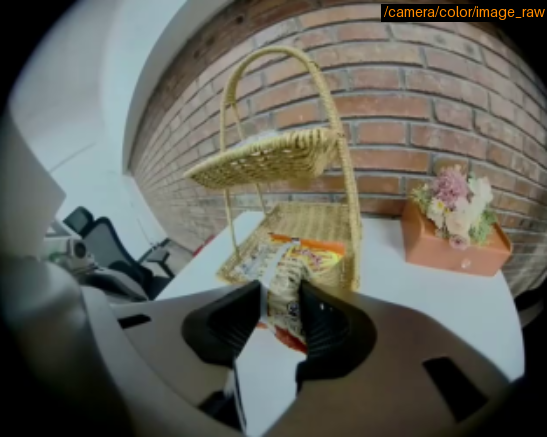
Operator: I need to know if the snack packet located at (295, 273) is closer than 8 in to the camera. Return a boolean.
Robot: True
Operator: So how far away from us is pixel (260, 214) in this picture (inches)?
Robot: About 18.6 in.
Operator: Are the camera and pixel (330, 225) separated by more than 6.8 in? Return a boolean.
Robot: True
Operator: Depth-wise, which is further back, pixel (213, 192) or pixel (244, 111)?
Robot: Pixel (213, 192).
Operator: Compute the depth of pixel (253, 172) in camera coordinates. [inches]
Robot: About 4.0 in.
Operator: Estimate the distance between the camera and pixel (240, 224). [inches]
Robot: About 17.8 in.
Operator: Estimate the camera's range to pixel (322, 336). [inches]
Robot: About 2.5 in.
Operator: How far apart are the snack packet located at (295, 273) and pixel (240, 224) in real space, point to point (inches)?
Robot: About 15.0 in.
